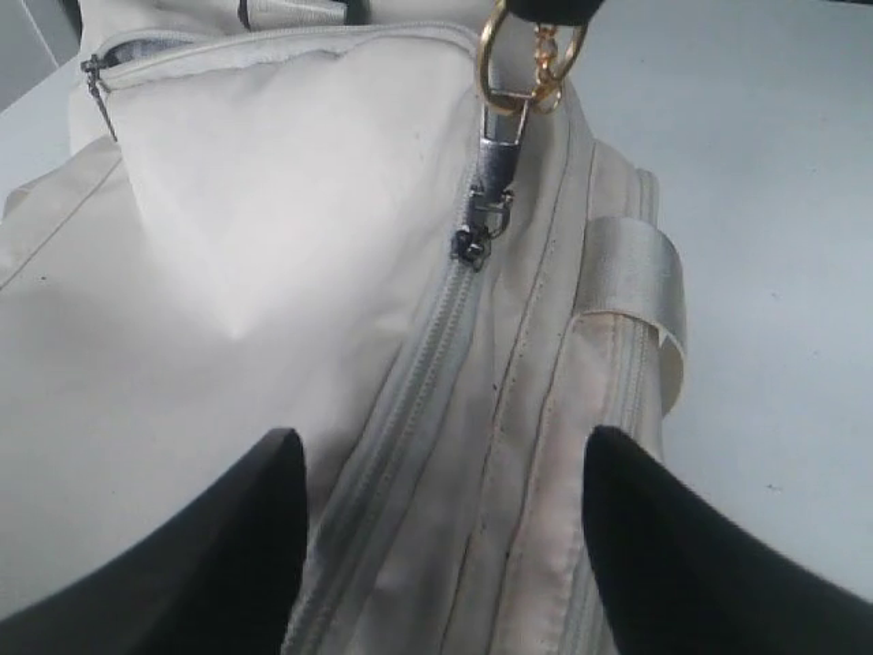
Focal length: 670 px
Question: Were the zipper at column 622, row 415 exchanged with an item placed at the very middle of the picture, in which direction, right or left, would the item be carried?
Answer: Right

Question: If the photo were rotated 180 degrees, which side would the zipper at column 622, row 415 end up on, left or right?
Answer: Left

